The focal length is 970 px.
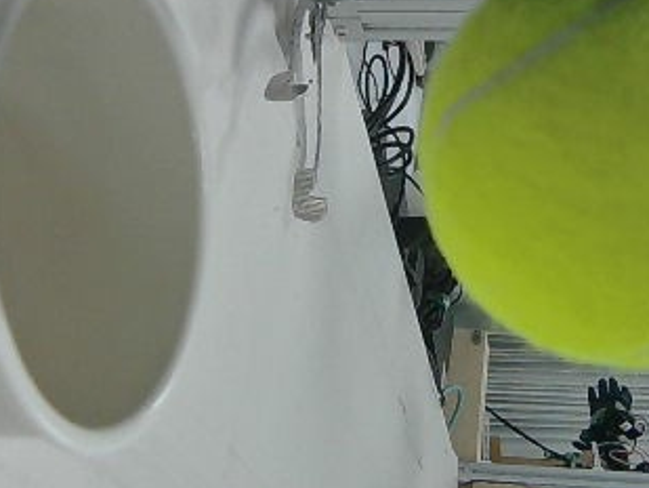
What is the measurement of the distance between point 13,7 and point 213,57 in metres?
0.332

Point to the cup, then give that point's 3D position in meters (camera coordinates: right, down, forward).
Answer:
(68, 226), at (-0.061, -0.005, 0.241)

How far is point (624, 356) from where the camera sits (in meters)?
0.144

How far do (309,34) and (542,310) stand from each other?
0.489 m

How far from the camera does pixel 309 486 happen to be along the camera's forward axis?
71.6cm

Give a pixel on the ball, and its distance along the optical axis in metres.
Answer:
(635,152), 0.114 metres

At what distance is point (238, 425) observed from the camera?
0.554m

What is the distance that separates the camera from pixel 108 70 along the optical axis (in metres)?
0.220

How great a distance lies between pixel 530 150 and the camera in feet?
0.398

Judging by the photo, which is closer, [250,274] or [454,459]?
[250,274]

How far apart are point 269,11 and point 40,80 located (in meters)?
0.363

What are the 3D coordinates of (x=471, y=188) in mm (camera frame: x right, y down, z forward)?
(21, -8, 136)

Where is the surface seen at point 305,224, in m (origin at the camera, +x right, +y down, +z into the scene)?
(-0.012, -0.014, 0.671)

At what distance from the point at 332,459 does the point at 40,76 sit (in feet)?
1.954

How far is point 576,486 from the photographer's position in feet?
5.402

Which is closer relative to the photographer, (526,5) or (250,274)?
(526,5)

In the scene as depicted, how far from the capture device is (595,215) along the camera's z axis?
11.9cm

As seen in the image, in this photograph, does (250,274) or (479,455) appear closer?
(250,274)

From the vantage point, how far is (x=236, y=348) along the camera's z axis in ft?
1.784
